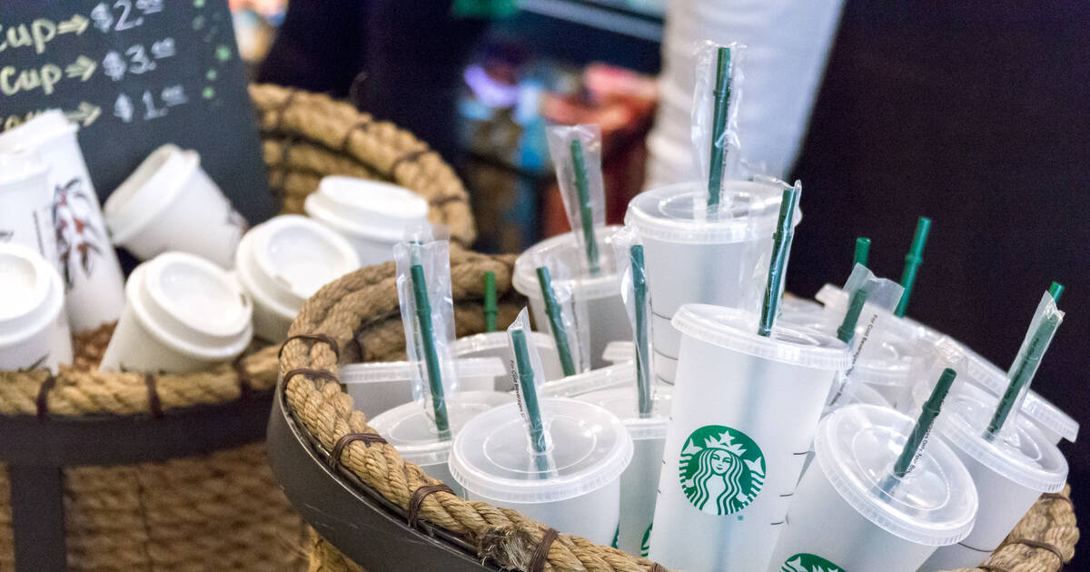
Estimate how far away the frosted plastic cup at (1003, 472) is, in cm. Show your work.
Edge pixels: (960, 393), (960, 568)
Physical span ≈ 13.7 cm
Apparent span = 568 - 393 = 175 px
Focal length ≈ 900 px
Depth = focal length * physical span / apparent span = 900 * 13.7 / 175 = 70.5 cm
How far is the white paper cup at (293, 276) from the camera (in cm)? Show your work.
Edge pixels: (255, 334), (350, 243)
Physical span ≈ 16.4 cm
Apparent span = sqrt((350 - 255)^2 + (334 - 243)^2) = 132 px
Depth = focal length * physical span / apparent span = 900 * 16.4 / 132 = 111.8 cm
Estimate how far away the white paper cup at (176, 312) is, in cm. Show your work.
Edge pixels: (113, 332), (254, 332)
Physical span ≈ 15.5 cm
Apparent span = 254 - 113 = 141 px
Depth = focal length * physical span / apparent span = 900 * 15.5 / 141 = 98.9 cm
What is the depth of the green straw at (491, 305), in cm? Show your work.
Edge pixels: (490, 271), (489, 332)
Physical span ≈ 6.4 cm
Apparent span = sqrt((490 - 489)^2 + (332 - 271)^2) = 61 px
Depth = focal length * physical span / apparent span = 900 * 6.4 / 61 = 94.4 cm
